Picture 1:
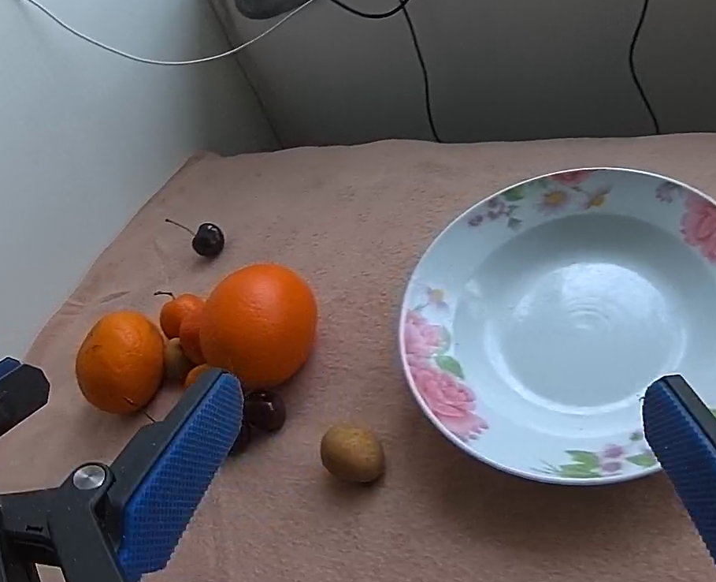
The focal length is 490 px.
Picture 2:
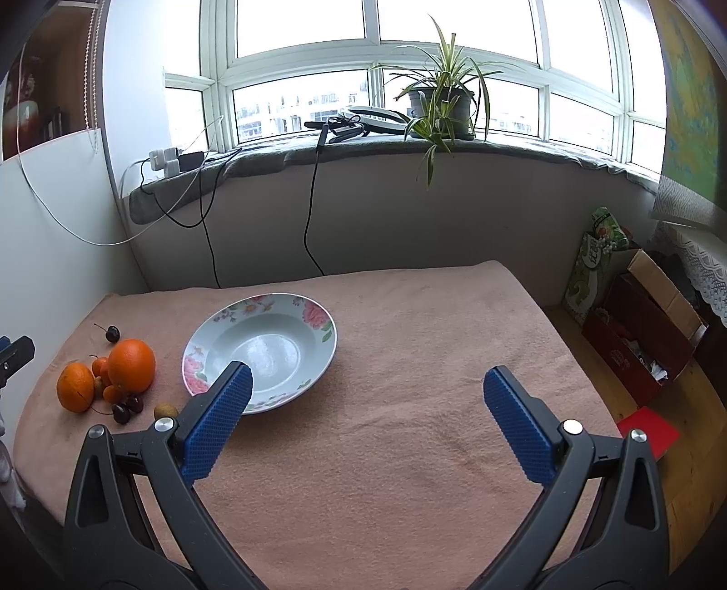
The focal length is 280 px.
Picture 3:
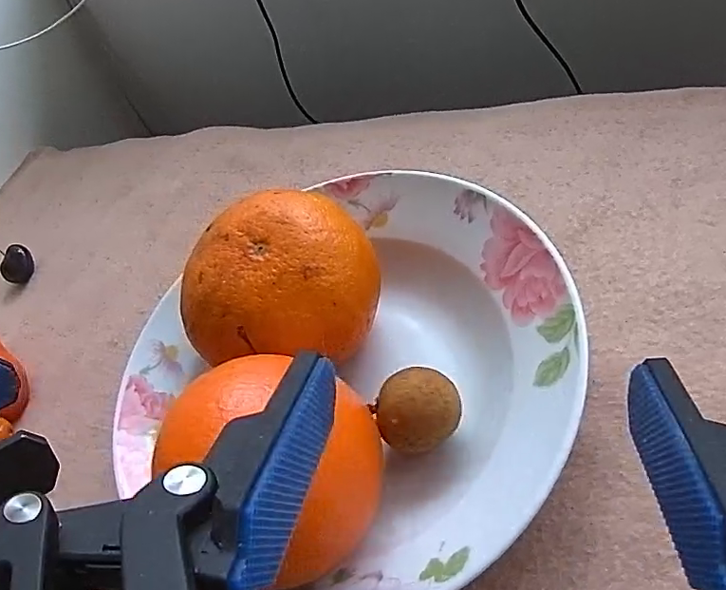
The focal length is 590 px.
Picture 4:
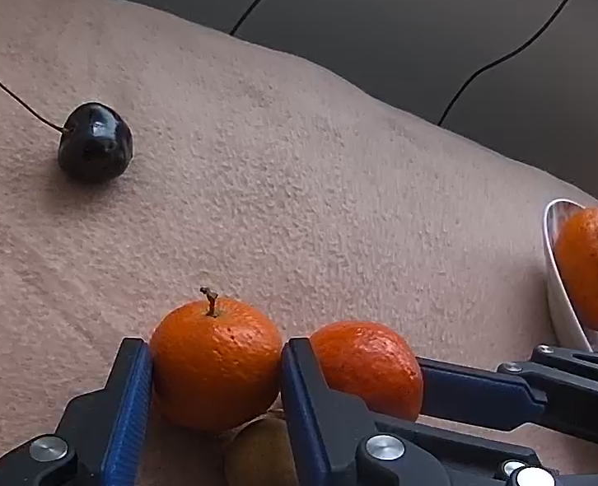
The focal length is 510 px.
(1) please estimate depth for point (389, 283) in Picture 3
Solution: 232 mm
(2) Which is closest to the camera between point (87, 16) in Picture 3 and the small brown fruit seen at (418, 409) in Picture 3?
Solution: the small brown fruit seen at (418, 409) in Picture 3
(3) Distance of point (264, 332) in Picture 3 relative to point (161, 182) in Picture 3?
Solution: 228 mm
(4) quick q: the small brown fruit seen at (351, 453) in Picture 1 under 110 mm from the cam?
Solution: no
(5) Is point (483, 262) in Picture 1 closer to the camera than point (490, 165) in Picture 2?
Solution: yes
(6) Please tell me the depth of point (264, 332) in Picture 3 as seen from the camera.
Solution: 188 mm
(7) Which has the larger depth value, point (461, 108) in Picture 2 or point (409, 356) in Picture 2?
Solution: point (461, 108) in Picture 2
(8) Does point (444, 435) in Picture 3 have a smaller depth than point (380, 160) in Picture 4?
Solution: yes
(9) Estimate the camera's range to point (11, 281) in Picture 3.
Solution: 379 mm
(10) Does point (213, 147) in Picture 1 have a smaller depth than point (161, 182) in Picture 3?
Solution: no
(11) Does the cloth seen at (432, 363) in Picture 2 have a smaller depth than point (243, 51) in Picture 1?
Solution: yes
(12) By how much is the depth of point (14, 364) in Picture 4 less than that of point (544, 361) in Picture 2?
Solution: 145 mm
